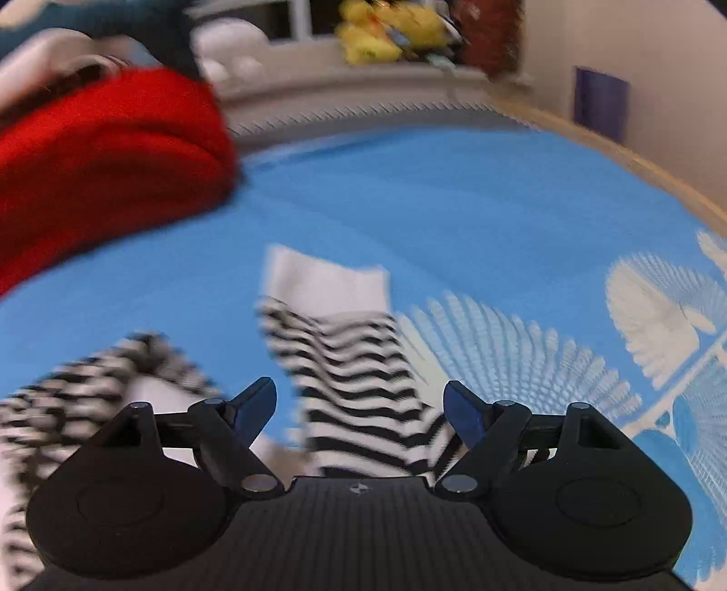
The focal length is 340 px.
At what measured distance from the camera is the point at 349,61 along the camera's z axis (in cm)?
80.4

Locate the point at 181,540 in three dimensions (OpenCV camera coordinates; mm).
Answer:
(-28, 37, 38)

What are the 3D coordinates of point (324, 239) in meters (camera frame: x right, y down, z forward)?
(-0.041, -0.074, 0.378)

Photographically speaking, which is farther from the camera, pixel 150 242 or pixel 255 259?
pixel 150 242

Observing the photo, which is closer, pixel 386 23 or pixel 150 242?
pixel 150 242

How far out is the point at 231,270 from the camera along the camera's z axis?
1.150ft

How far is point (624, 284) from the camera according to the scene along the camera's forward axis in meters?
0.29

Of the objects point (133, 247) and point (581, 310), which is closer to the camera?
point (581, 310)

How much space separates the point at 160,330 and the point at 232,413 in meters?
0.25

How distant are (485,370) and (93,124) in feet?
1.68

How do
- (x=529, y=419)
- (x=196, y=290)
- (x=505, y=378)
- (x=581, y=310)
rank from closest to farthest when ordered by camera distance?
(x=529, y=419) → (x=505, y=378) → (x=581, y=310) → (x=196, y=290)

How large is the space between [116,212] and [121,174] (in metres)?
0.07

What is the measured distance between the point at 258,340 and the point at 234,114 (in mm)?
780

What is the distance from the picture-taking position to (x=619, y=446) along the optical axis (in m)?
0.06

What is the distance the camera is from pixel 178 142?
14.31 inches

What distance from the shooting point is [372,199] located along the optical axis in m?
0.44

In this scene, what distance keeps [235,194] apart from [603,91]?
1.07 m

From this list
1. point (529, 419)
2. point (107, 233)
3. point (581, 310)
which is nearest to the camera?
point (529, 419)

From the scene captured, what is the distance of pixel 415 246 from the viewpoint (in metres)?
0.36

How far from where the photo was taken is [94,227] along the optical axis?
15.17 inches

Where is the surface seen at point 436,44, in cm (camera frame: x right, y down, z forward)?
(25.0, -85.5, 85.6)

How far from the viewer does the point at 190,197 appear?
424 mm
